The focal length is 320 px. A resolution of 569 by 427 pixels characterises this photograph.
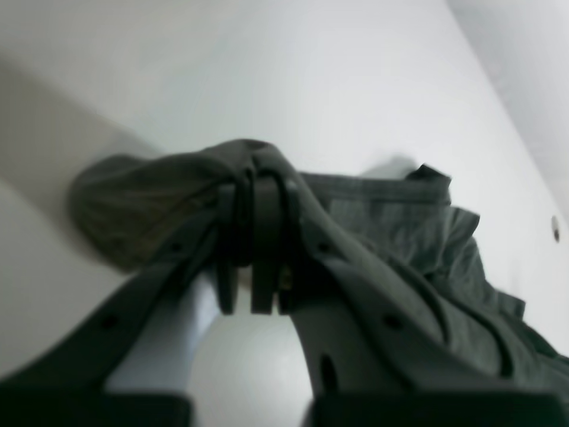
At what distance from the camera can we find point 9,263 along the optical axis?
0.482 ft

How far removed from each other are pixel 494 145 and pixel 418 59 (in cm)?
25.4

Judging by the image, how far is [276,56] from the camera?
0.294 meters

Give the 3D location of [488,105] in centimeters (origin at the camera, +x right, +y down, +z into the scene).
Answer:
(37.8, -20.0, 63.7)

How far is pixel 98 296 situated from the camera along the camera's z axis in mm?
169

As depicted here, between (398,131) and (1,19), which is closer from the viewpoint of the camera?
(1,19)

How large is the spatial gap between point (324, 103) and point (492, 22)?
455 millimetres

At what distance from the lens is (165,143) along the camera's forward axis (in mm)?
212

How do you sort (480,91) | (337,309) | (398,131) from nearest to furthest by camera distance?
1. (337,309)
2. (398,131)
3. (480,91)

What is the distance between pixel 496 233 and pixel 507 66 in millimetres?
317

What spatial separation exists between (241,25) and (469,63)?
0.513m

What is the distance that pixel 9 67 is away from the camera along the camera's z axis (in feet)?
0.519

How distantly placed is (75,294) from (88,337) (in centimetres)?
13.4

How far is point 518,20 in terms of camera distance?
567 mm

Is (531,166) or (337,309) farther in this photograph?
(531,166)

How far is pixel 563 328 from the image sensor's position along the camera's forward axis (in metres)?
0.719

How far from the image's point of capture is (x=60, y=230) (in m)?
0.163

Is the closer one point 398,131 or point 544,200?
point 398,131

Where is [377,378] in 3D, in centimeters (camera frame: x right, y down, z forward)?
(1.7, 3.0, 6.0)

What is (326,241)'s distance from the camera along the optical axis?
0.305ft

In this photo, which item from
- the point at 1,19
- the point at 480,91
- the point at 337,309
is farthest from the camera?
the point at 480,91

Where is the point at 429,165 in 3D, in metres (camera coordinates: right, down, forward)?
(0.189, -0.063, 0.444)

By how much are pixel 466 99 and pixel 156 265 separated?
632mm
